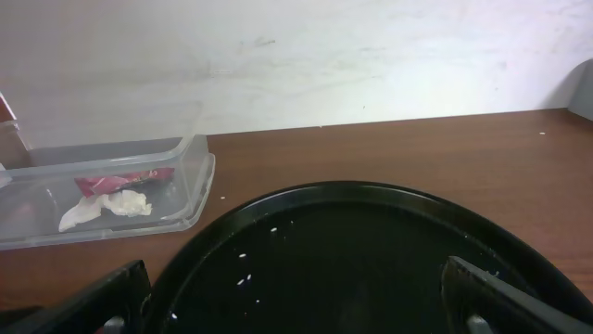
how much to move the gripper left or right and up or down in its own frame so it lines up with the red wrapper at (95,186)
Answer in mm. left 259 mm; down 117 mm
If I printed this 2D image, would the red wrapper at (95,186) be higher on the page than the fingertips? yes
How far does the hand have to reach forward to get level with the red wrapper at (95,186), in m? 0.26 m
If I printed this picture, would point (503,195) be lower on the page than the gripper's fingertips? no
